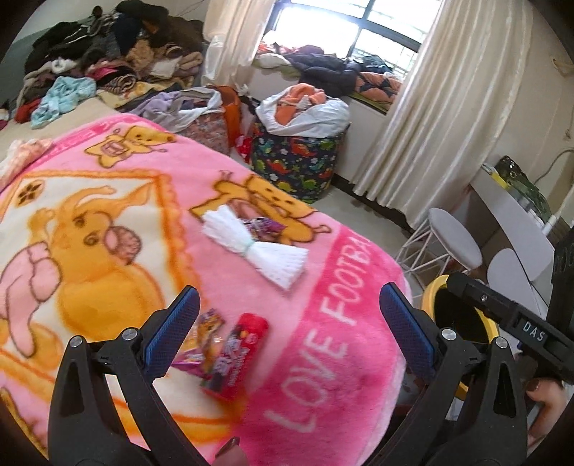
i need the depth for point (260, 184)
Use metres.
Estimated at 0.399 metres.
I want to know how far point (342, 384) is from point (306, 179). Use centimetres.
Roughly 109.3 centimetres.
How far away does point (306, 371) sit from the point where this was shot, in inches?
Depth: 7.7 inches.
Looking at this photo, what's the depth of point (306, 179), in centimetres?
Looks like 119.3 centimetres.
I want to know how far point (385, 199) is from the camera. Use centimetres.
About 133.3 centimetres.
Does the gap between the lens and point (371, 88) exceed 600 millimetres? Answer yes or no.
Yes.
